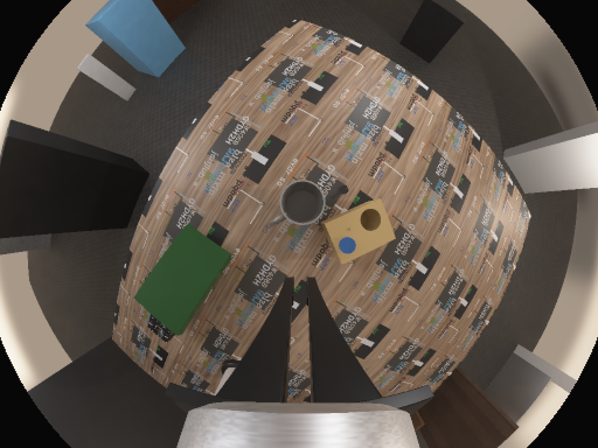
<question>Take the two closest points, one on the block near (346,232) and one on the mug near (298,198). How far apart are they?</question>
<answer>Roughly 1.6 cm.</answer>
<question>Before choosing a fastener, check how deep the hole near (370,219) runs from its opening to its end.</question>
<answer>Roughly 7.3 cm.</answer>
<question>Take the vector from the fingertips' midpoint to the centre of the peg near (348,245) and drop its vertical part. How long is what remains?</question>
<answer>Roughly 8.5 cm.</answer>
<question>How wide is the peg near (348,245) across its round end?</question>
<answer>Roughly 3.0 cm.</answer>
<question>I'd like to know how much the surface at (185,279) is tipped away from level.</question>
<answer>Roughly 33°.</answer>
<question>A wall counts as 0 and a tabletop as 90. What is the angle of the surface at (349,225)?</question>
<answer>Roughly 89°.</answer>
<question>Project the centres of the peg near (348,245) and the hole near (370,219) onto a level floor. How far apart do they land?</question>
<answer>Roughly 6.6 cm.</answer>
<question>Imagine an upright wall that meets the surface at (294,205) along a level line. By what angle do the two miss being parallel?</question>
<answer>Roughly 89°.</answer>
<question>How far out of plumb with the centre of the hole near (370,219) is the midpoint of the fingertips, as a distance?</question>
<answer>Roughly 13.6 cm.</answer>
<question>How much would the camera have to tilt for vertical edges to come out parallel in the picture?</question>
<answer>Roughly 88°.</answer>
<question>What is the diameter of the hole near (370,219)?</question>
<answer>Roughly 4.2 cm.</answer>
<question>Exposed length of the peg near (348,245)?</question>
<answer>Roughly 0.9 cm.</answer>
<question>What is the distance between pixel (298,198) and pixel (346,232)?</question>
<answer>Roughly 13.4 cm.</answer>
